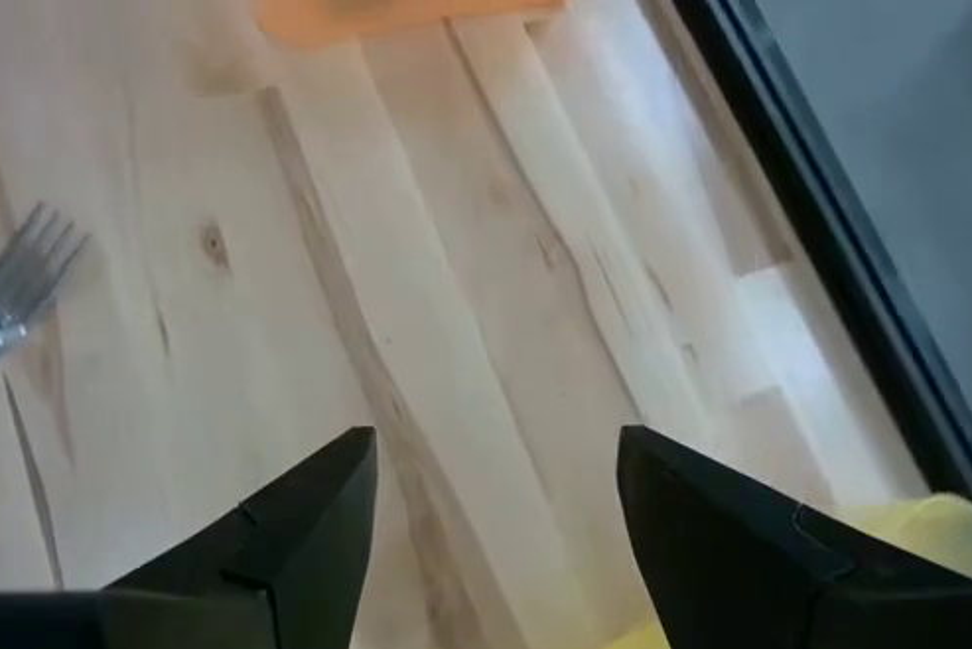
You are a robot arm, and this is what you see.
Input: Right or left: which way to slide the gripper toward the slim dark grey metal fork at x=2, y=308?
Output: Should be left.
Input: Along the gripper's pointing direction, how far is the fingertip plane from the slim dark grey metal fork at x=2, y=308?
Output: 13.2 centimetres or so.
